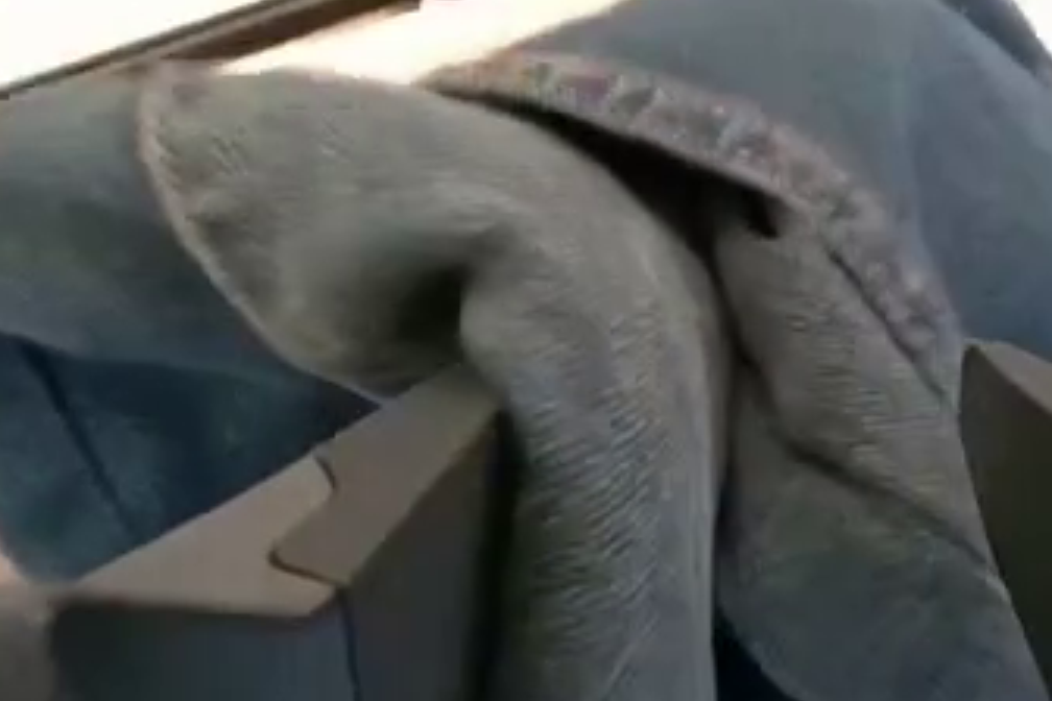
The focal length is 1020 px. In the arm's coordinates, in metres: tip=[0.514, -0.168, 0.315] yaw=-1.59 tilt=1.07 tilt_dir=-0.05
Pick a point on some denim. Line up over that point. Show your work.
Denim: pixel (699, 211)
Where the gripper would land: (746, 443)
Gap right in the image ≈ -0.006 m
Gap up in the image ≈ 0.023 m
Image right, in the arm's axes = (cos(yaw), sin(yaw)) = (cos(-1.59), sin(-1.59)) = (-0.019, -1.000)
Image up, in the arm's axes = (-sin(yaw), cos(yaw)) = (1.000, -0.019)
Move = gap right × image right + gap up × image up = -0.006 × (-0.019, -1.000) + 0.023 × (1.000, -0.019) = (0.023, 0.006) m
Goal = tip + move = (0.514, -0.168) + (0.023, 0.006) = (0.537, -0.162) m
Length of the move = √(0.023² + 0.006²) = 0.024 m
Lined up before moving (within 0.02 m)? 0.024 ≥ 0.02, so no
